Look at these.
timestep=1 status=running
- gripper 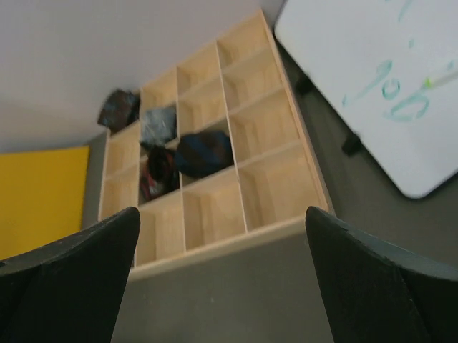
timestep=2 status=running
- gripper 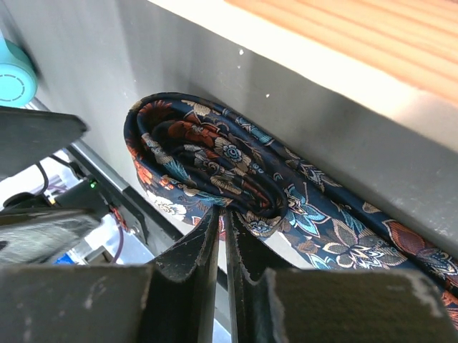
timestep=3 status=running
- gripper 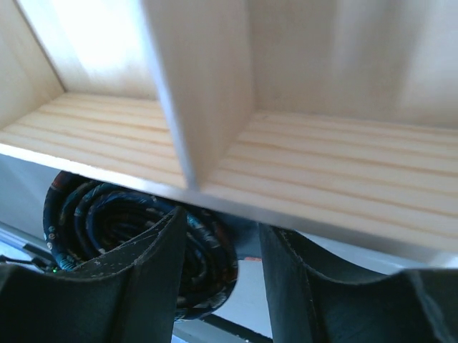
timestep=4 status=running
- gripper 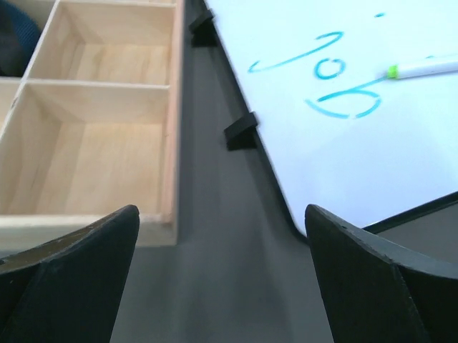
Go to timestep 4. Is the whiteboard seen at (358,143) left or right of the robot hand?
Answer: right
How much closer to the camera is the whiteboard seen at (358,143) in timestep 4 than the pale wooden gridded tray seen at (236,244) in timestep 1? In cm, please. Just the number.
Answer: 21.7
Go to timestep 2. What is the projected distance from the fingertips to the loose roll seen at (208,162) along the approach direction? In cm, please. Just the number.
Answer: 1.9
